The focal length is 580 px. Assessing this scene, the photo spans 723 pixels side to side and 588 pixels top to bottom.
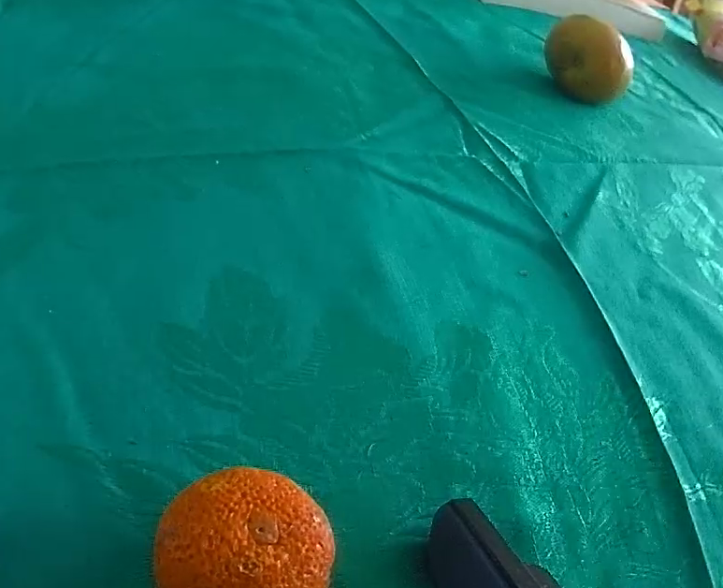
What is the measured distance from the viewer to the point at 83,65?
22.1 cm

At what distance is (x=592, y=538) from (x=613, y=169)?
17.6 cm

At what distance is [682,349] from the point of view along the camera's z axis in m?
0.177

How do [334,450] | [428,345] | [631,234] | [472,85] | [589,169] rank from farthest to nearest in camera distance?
[472,85] > [589,169] > [631,234] > [428,345] > [334,450]

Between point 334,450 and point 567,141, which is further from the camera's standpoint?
point 567,141

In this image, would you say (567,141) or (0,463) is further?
(567,141)

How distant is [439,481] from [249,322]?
61 millimetres

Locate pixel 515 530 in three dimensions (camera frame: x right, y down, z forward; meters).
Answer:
(0.038, 0.052, 0.123)

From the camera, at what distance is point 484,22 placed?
34.4cm

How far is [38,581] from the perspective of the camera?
90 mm

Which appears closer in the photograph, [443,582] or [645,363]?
[443,582]

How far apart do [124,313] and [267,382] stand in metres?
0.041

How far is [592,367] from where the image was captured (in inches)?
6.34

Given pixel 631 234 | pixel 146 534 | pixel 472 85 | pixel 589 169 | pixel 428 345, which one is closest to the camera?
pixel 146 534

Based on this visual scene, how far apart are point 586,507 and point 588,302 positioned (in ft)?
0.232

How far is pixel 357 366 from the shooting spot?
14.3 centimetres

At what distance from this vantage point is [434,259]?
17.5cm

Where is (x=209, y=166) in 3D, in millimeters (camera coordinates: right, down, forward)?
(-49, -43, 184)

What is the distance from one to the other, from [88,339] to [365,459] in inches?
2.88

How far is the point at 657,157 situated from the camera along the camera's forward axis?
26.9 cm

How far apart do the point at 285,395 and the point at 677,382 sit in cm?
12.7

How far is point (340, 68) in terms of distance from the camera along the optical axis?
0.820ft

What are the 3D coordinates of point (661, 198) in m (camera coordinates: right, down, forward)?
(0.143, -0.045, 0.241)
